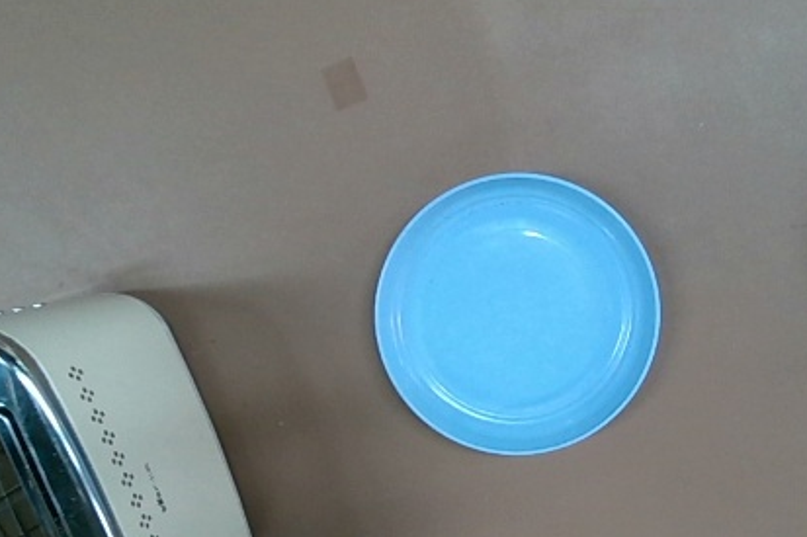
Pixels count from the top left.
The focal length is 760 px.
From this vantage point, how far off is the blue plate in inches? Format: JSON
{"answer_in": 21.3}
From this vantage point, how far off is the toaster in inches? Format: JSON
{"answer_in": 15.3}
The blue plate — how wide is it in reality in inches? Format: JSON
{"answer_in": 7.8}
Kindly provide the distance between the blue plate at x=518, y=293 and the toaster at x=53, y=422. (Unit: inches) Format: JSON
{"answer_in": 12.0}
